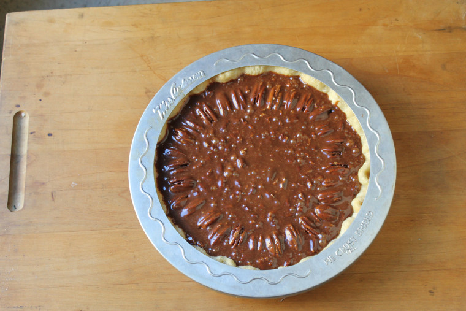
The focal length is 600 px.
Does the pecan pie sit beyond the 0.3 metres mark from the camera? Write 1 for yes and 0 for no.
1
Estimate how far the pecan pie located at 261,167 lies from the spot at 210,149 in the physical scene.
0.054 metres
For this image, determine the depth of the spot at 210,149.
0.602 metres
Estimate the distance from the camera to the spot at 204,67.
0.612 metres
